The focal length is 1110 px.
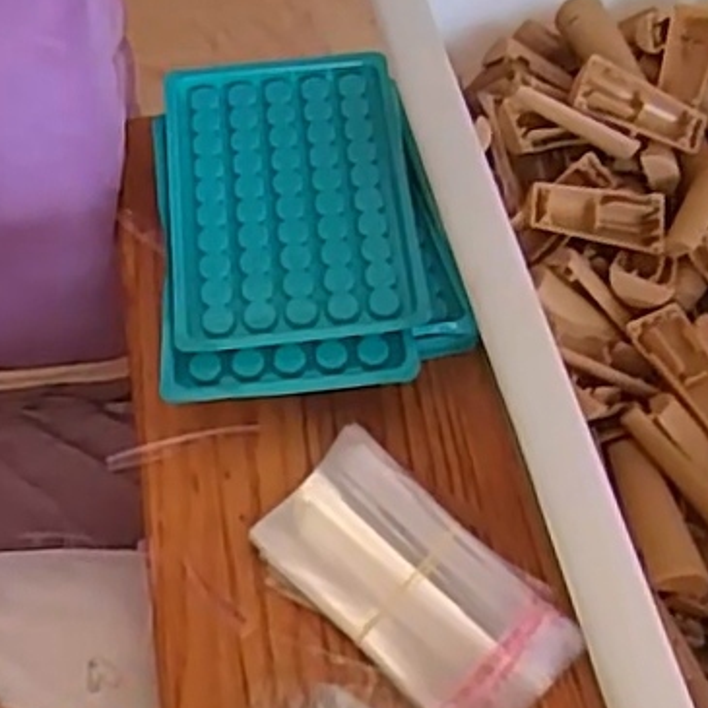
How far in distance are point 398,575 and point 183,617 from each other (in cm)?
7.9

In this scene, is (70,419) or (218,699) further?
(70,419)

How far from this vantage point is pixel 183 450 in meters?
0.42

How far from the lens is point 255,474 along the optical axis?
1.387 ft

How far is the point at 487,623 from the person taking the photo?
15.43 inches

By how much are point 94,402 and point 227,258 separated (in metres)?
0.16

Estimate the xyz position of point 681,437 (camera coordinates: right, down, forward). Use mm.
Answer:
(102, 25, 358)

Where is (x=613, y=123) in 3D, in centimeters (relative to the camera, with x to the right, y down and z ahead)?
(9.3, -8.3, 39.6)

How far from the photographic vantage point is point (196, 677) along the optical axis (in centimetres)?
39.8

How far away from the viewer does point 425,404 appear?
43.8 cm

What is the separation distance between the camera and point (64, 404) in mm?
545

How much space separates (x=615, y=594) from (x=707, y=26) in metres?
0.24

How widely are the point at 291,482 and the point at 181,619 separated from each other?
62 mm

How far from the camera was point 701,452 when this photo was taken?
0.36 meters

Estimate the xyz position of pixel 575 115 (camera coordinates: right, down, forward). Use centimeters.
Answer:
(7.9, -8.6, 39.4)

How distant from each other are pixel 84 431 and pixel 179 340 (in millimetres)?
157

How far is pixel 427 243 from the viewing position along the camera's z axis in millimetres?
443

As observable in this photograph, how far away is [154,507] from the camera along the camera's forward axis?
1.367ft

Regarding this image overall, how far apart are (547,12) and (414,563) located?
21.4cm
